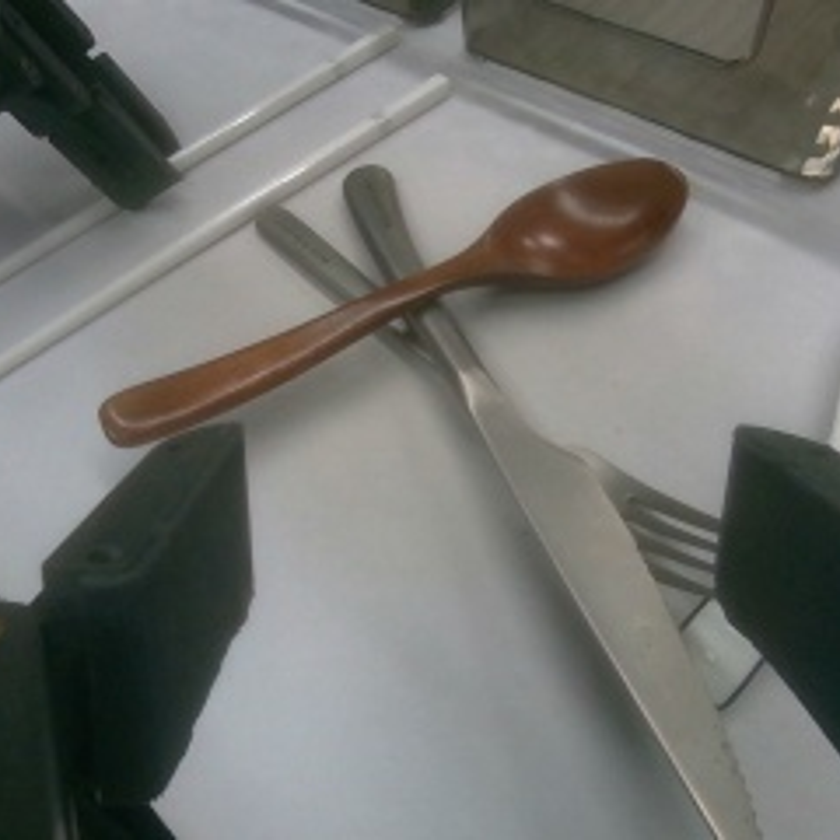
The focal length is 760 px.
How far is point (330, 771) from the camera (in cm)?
16.6
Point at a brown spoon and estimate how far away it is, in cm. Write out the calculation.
Pixel: (572, 236)
Opposite edges: (104, 421), (686, 188)
Apparent size = √((686 - 104)² + (421 - 188)²) = 627 px
Physical size ≈ 17.7 cm
Distance = focal length × physical size / apparent size = 760 × 17.7 / 627 = 21.5 cm
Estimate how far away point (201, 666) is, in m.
0.083
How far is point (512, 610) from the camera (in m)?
0.180
